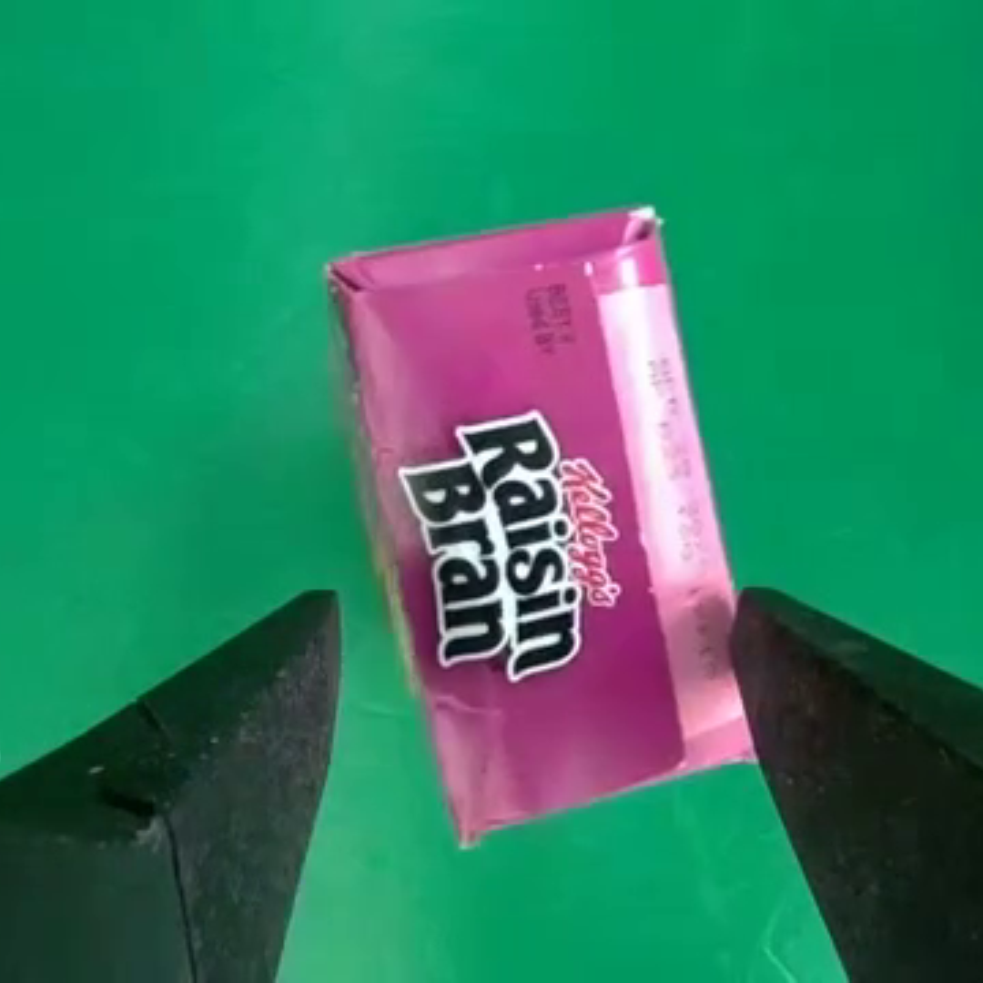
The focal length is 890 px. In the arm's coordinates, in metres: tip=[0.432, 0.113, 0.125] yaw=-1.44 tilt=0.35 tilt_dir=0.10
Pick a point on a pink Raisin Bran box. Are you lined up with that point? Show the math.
Pink Raisin Bran box: pixel (536, 520)
Where the gripper would land: (561, 633)
Gap right in the picture ≈ -0.003 m
Gap up in the picture ≈ 0.015 m
Picture right, in the arm's axes = (cos(yaw), sin(yaw)) = (cos(-1.44), sin(-1.44)) = (0.130, -0.991)
Picture up, in the arm's axes = (-sin(yaw), cos(yaw)) = (0.991, 0.130)
Move = gap right * picture right + gap up * picture up = -0.003 * (0.130, -0.991) + 0.015 * (0.991, 0.130) = (0.014, 0.005) m
New position = tip + move = (0.432, 0.113) + (0.014, 0.005) = (0.446, 0.118) m
Length of the move = sqrt(0.014^2 + 0.005^2) = 0.015 m
Lined up (within 0.02 m)? 0.015 < 0.02, so yes
